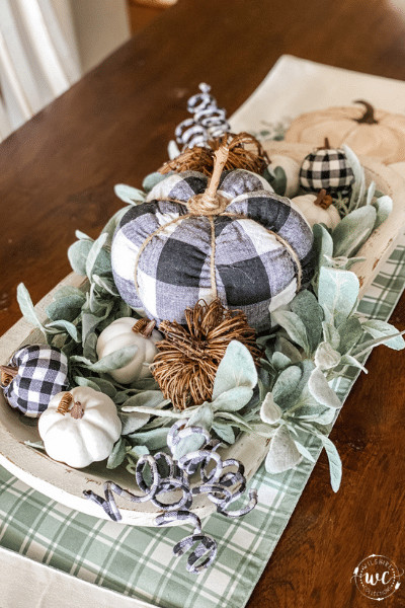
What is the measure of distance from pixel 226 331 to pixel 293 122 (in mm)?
540

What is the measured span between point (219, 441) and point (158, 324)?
0.40 ft

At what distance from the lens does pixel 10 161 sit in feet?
2.86

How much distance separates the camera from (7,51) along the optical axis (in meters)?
1.38

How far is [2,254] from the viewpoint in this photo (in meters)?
0.75

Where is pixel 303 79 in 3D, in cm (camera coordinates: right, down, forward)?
(16, -37, 100)

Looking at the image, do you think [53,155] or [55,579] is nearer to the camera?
[55,579]

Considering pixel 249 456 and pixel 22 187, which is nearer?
pixel 249 456

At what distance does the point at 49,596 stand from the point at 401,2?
115cm

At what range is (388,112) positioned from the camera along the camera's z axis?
92cm

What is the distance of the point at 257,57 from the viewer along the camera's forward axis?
1057 mm

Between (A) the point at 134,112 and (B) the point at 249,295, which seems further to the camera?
(A) the point at 134,112

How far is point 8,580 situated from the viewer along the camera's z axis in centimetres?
48

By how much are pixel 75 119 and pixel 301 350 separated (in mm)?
585

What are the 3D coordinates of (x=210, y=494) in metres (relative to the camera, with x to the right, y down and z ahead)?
(0.01, 0.14, 0.45)

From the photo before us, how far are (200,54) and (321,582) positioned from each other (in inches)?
34.6

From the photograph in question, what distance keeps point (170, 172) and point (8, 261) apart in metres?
0.24

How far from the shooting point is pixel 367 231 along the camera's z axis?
2.00 feet

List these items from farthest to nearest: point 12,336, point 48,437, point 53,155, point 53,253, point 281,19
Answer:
point 281,19
point 53,155
point 53,253
point 12,336
point 48,437

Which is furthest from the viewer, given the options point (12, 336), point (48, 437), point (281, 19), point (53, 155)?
point (281, 19)

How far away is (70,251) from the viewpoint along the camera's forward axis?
0.60 meters

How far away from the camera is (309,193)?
700 millimetres

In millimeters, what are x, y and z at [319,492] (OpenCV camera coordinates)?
(99, 160, 520)
